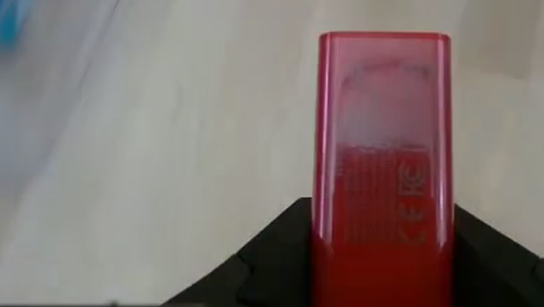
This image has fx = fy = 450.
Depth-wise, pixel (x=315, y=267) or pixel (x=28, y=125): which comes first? pixel (x=315, y=267)
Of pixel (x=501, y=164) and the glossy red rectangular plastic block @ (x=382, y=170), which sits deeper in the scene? pixel (x=501, y=164)
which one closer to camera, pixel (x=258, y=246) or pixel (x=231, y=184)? pixel (x=258, y=246)
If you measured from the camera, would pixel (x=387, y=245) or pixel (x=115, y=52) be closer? pixel (x=387, y=245)
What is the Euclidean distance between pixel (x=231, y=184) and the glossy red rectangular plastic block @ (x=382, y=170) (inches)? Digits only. 7.7
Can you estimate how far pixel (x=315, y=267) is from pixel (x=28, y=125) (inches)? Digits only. 10.7
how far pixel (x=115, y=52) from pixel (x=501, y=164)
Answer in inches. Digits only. 9.9
